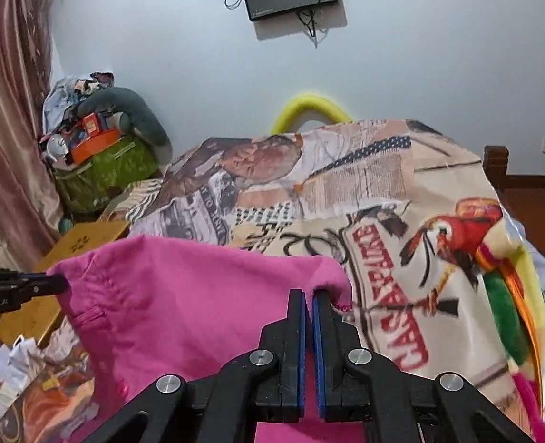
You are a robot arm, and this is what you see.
The green bag at pixel (x=108, y=170) sits 138.7 cm from the camera.
The scene depth at pixel (x=75, y=162) is 133.4 cm.
By my estimate, pixel (x=468, y=17) is 81.7 cm from the camera.
Between pixel (x=281, y=137) and pixel (x=233, y=393), the more distant from the lens is pixel (x=281, y=137).
The estimated depth of pixel (x=184, y=156) from the camera is 78.9 cm.
The camera's distance to pixel (x=312, y=142) comes out to 63.0 cm.
In camera coordinates, pixel (x=505, y=91) has a depth of 94.0 cm.
